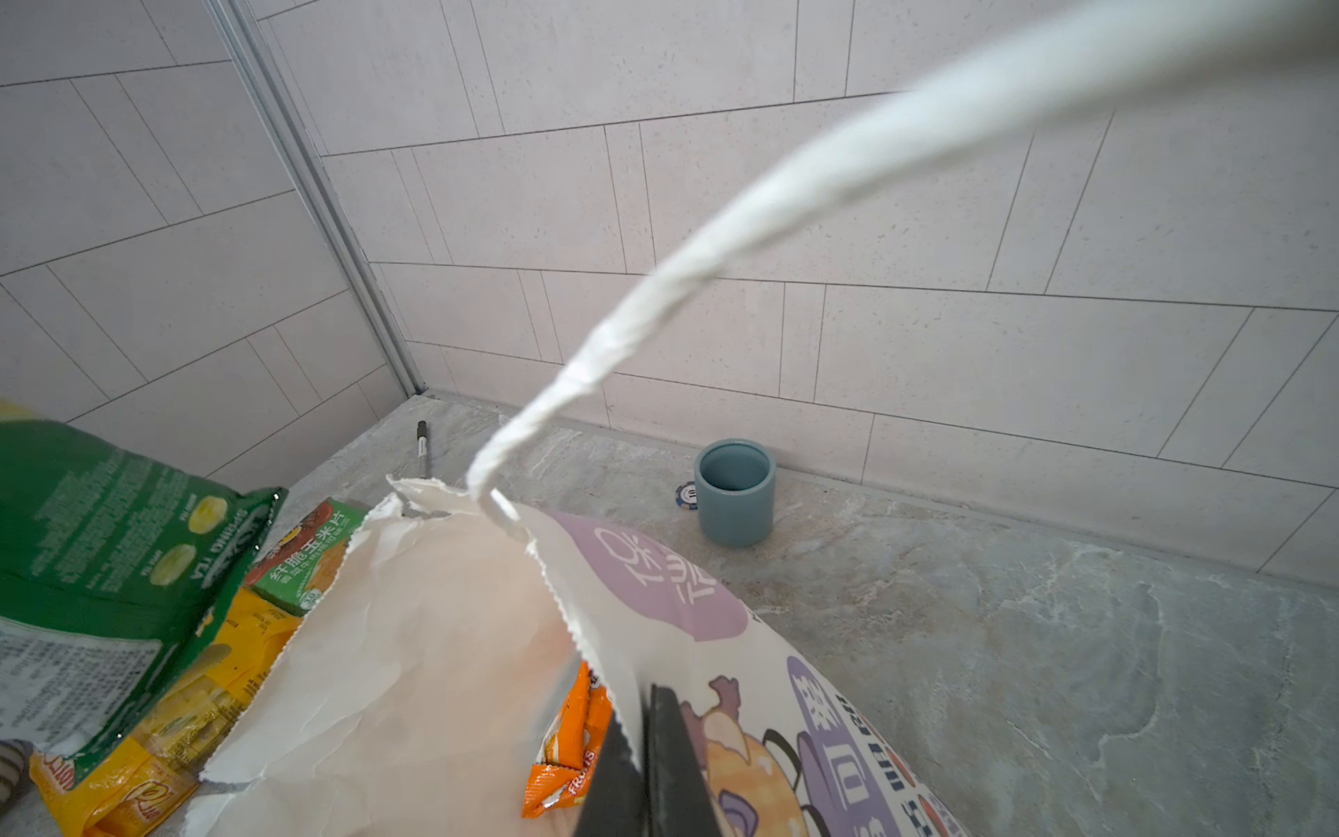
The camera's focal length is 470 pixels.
### To get the grey-blue cup onto the orange-yellow packet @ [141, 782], is the required image direction down or up?
a: down
b: up
a: down

### The orange-yellow packet is the destination. Which way should the grey-blue cup be pushed: left or right?
a: right
b: left
b: left

### Hey, can you tell me if the grey-blue cup is narrower than 100 millimetres?
a: No
b: Yes
b: Yes

